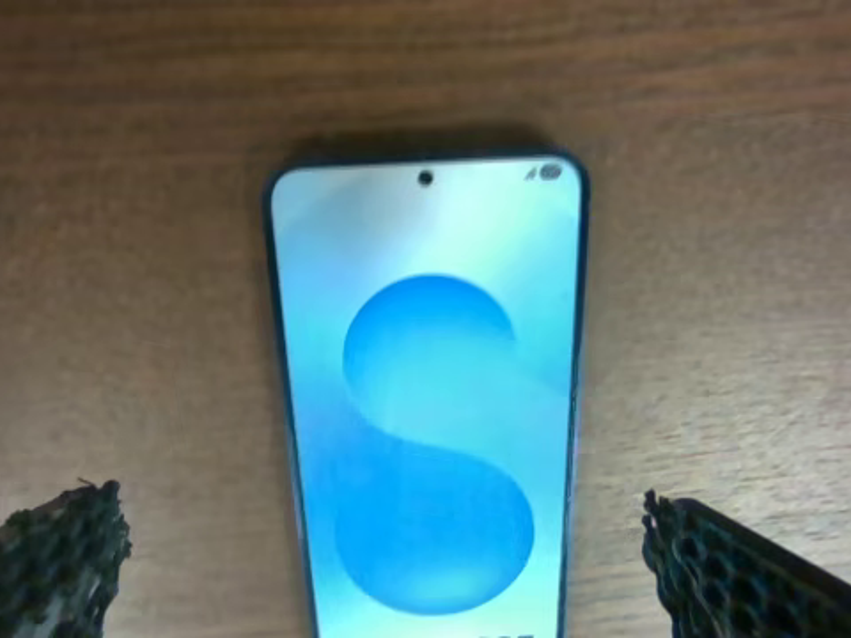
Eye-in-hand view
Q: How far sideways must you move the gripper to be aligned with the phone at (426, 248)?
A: right 7 mm
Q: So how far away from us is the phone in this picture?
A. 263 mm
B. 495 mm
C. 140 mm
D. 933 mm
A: C
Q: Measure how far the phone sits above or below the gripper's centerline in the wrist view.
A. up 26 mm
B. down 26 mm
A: A
